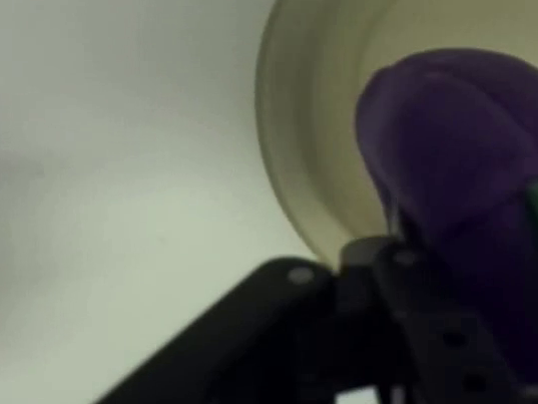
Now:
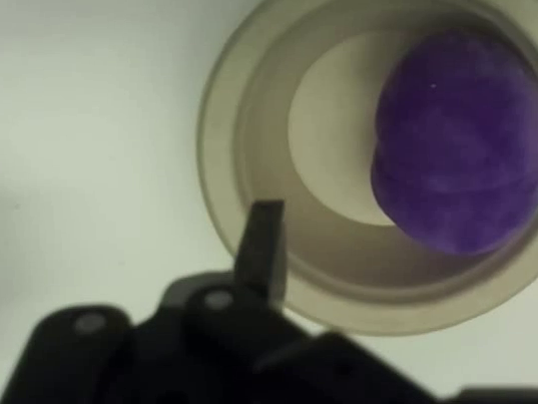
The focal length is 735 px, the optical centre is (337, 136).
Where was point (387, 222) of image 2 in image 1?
hidden
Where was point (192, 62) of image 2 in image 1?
[244, 1]
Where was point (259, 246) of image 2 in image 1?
on the gripper
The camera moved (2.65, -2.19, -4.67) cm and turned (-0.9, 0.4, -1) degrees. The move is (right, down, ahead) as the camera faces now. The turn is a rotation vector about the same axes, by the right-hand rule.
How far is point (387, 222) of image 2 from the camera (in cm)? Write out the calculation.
In image 1: hidden, so can't triangulate
Estimated depth ~ 33.0 cm
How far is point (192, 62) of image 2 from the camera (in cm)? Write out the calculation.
In image 1: (244, 1)
Lens distortion: small
With the camera's turn undone = (244, 1) rotated by (0.9, -0.4, 1) degrees = (241, -13)
Parallax in y = -13 - 62 = -75 px
Pixels from centre = -13 - 136 = -149 px
Depth = (focal length * move down - pixels from centre * move ahead) / parallax = (735 * (-2.19) - (-149) * (-4.67)) / (-75) = (-1609.65 - 695.83) / (-75) = -2305.48 / (-75) = 30.7 cm
